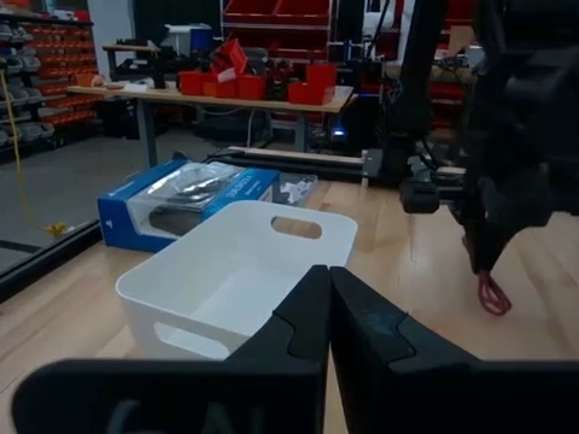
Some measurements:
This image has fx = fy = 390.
(1) the depth at the spot at [33, 51]?
Solution: Estimated at 4.09 meters.
(2) Which object lies further away from the lens, the spot at [250, 21] or the spot at [112, 163]?
Solution: Farther: the spot at [250, 21]
(3) i need the depth for the spot at [206, 132]
Solution: It's about 3.52 meters away.
(4) Which lies at the greater depth: the spot at [408, 270] or the spot at [142, 30]?
Solution: The spot at [142, 30] sits farther back.
(5) Based on this photo, what's the distance between the spot at [132, 71] and the spot at [112, 163]?
Solution: Approximately 1.07 meters.
